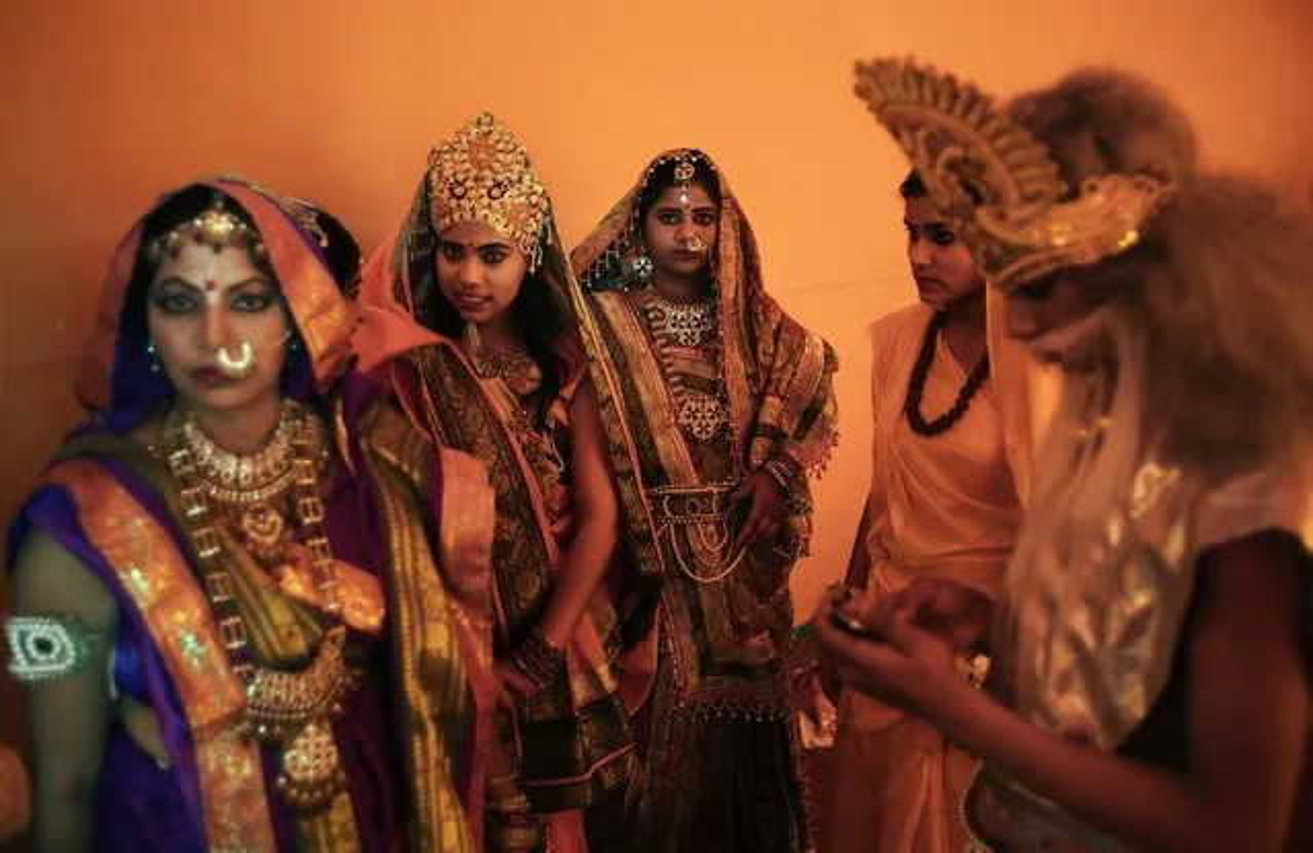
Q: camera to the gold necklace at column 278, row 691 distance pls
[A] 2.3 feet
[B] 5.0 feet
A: B
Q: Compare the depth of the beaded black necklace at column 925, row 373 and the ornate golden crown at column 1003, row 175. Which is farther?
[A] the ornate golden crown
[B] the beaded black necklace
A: B
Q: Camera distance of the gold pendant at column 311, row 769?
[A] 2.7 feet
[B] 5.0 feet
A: B
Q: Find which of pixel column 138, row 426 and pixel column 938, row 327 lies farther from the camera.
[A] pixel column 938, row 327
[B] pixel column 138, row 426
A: A
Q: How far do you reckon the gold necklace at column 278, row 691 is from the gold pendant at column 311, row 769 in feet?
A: 0.3 feet
